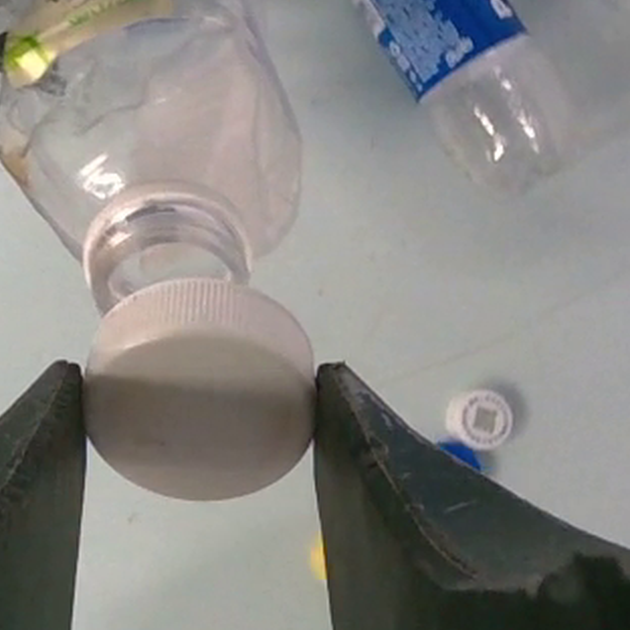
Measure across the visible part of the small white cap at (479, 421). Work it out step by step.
True size ≈ 3.3 cm
Endpoints: (445, 421), (511, 421)
Size in the image = 511 − 445 = 66 px
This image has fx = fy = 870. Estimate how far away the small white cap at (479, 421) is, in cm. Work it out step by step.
Depth = focal length × true size / size in the image = 870 × 3.3 / 66 = 43.5 cm
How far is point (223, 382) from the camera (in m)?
0.138
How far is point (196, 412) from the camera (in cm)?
14.1
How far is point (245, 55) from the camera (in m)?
0.230
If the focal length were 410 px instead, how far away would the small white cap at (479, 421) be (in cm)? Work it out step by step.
Depth = focal length × true size / size in the image = 410 × 3.3 / 66 = 20.5 cm
